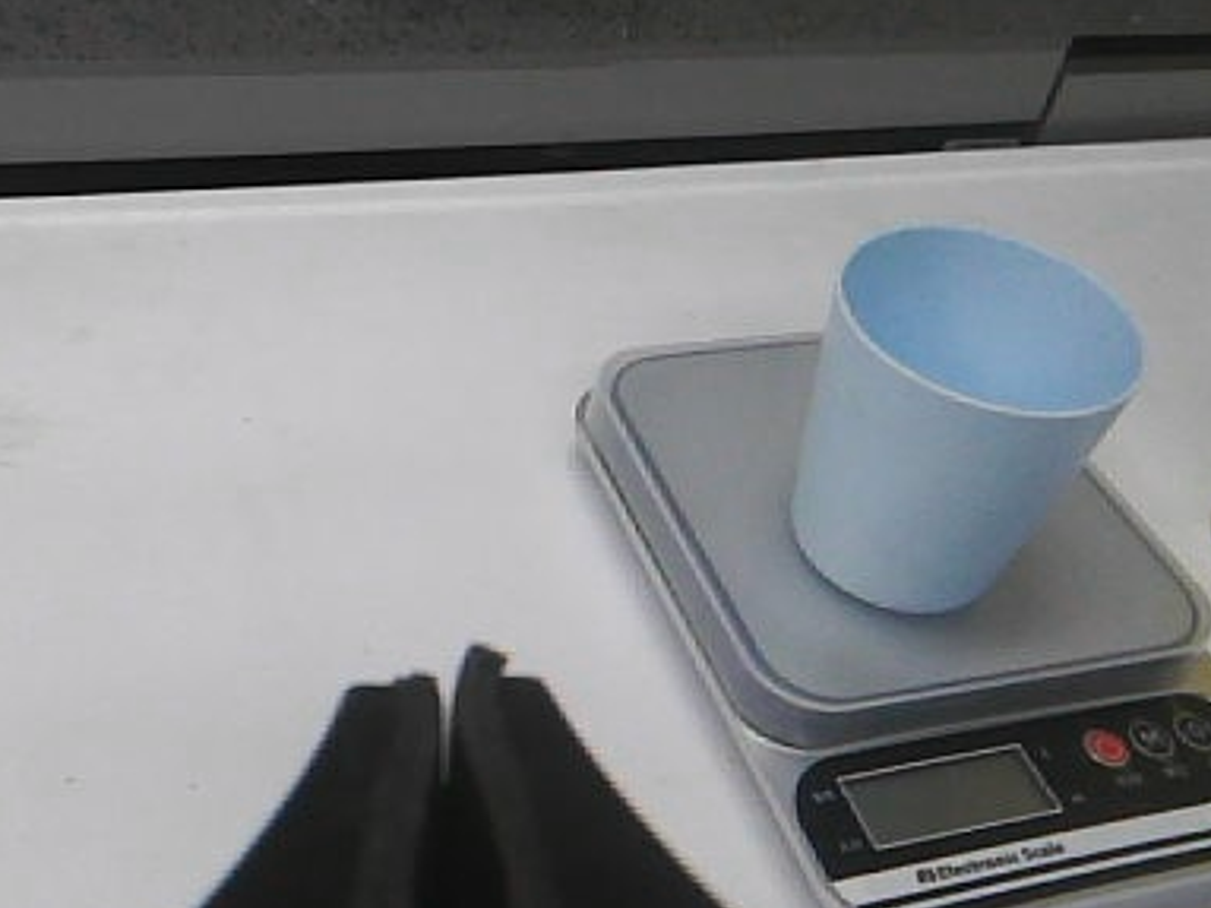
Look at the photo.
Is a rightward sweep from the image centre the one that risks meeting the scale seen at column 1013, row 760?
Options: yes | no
yes
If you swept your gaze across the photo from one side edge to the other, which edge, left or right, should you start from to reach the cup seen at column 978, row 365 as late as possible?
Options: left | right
left
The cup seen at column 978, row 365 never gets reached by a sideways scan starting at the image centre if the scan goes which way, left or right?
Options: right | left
left
